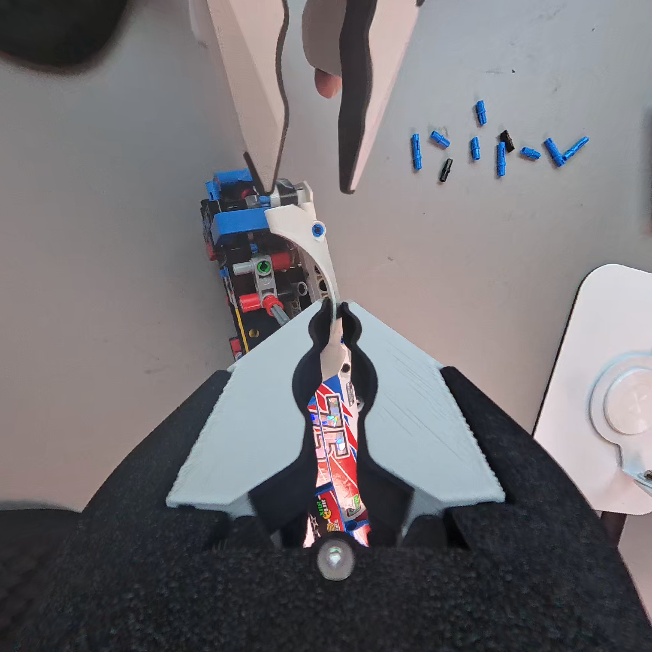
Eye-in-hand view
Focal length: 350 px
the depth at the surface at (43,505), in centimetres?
About 26.6 centimeters.
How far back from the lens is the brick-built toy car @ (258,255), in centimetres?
About 15.2 centimeters.
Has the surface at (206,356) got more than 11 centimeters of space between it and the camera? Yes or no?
Yes.
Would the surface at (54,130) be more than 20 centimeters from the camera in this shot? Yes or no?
Yes.
